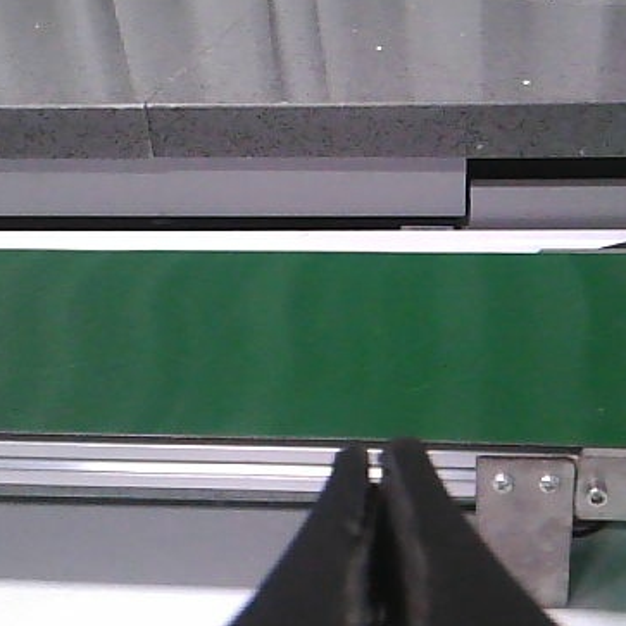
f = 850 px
Approach-axis distance from fingertips to the bolted metal bracket, please. Give it in inches.

5.9 in more.

Must the jaws be moved left so they line up with the bolted metal bracket? True or false?

false

